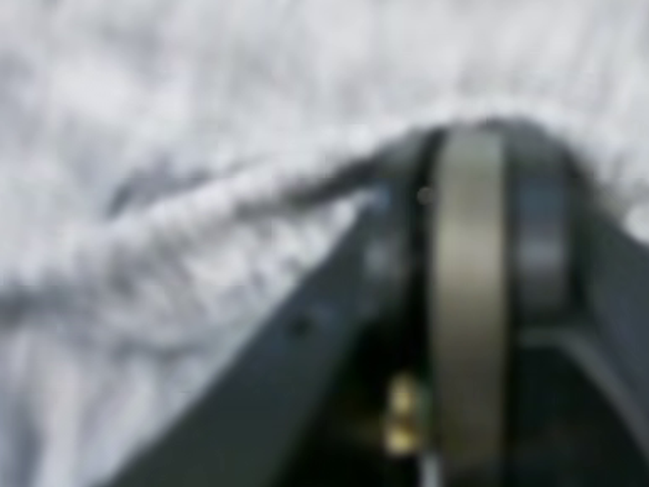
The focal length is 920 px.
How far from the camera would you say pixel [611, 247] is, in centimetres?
~9.1 centimetres
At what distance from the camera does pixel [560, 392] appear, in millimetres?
~86 millimetres
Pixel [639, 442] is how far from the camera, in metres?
~0.069 metres
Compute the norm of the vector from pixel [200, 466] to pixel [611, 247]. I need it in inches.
~1.8 inches
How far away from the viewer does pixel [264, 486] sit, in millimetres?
~67 millimetres
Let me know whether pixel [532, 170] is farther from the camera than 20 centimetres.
no
